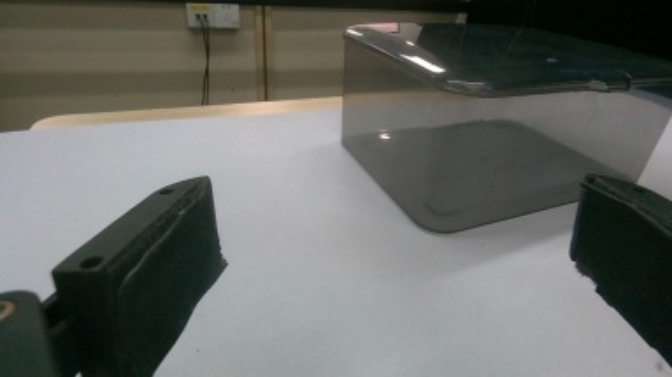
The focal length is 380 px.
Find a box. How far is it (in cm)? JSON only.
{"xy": [493, 109], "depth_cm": 21.1}
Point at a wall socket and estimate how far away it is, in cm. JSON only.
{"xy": [223, 13], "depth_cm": 129.5}
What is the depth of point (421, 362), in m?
0.17
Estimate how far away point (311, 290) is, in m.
0.20
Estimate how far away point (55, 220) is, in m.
0.23
